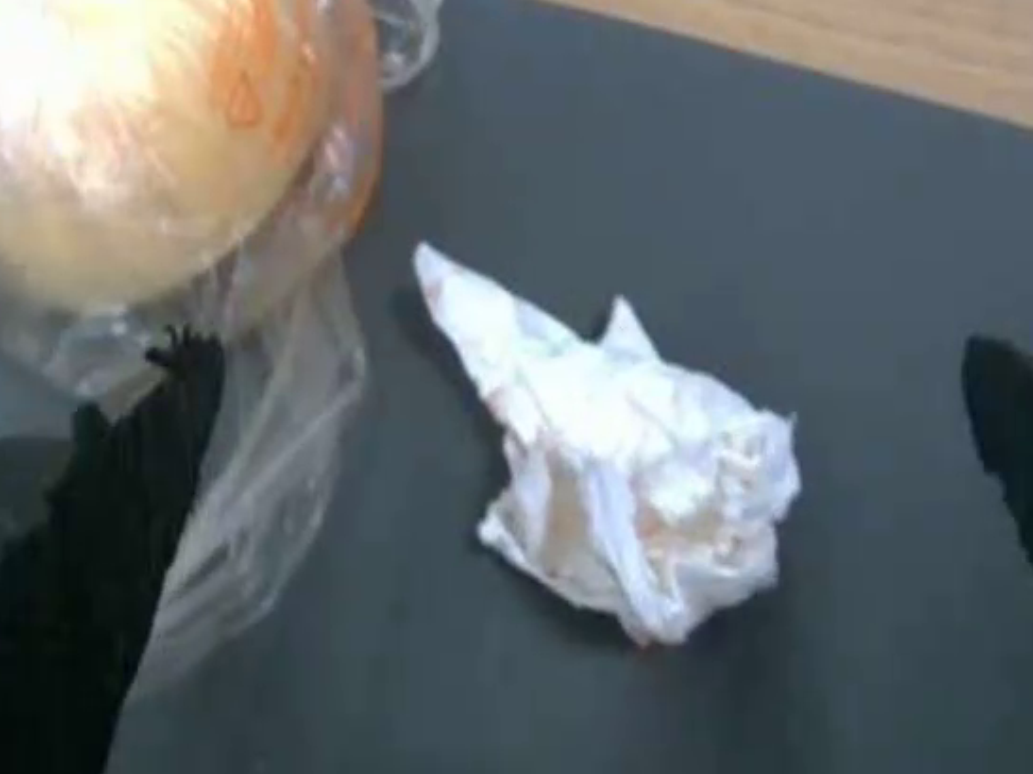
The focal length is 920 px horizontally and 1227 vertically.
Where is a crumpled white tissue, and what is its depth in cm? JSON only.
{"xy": [635, 480], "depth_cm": 14.6}
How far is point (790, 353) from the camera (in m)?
0.181
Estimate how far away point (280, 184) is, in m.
0.170
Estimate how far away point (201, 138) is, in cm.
15.7
